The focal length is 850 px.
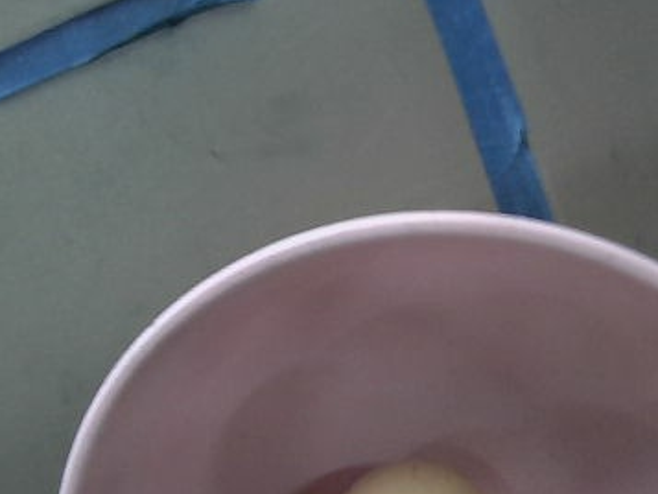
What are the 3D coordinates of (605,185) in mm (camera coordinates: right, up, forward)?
(56, 12, 171)

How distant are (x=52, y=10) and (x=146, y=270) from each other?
58 millimetres

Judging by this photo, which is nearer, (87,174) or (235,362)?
(235,362)

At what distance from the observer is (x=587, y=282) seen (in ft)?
0.43

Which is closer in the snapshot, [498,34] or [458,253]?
[458,253]

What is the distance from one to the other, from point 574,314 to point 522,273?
0.64 inches

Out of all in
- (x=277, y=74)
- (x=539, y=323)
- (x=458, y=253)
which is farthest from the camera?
(x=277, y=74)

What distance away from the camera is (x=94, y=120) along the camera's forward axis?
191mm

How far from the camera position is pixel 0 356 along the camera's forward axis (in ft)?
0.67

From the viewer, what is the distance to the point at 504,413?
178mm

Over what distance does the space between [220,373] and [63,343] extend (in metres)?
0.06

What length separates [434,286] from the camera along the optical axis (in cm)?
15.6

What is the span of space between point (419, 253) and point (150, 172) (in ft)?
0.26

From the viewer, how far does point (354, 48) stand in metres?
0.18

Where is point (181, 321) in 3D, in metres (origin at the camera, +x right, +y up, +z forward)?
(-0.023, -0.012, 0.134)

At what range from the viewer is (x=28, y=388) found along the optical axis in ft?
0.67

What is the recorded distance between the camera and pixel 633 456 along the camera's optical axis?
0.17 m

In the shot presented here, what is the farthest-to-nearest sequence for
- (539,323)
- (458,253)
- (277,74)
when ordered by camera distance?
(277,74) > (539,323) > (458,253)

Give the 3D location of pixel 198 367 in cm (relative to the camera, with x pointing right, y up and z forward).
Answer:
(-2.3, -2.2, 15.3)

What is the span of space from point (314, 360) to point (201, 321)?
0.148 feet

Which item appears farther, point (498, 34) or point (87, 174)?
point (87, 174)

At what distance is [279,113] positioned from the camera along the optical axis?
7.16 inches

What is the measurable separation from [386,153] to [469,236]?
59 mm
